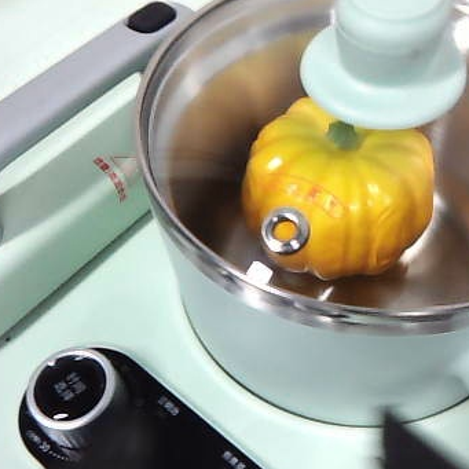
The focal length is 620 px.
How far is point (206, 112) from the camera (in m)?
0.24
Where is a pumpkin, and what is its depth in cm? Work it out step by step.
Position in the image: (356, 216)
Edges: (246, 168), (429, 222)
Span in pixels = √((429 - 246)² + (222 - 168)²) = 191 px
Physical span ≈ 7.8 cm
Depth = focal length · physical span / span in pixels = 620 · 7.8 / 191 = 25.3 cm
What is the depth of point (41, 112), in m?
0.23
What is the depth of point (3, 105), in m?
0.24
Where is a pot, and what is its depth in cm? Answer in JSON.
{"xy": [288, 352], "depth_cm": 19.4}
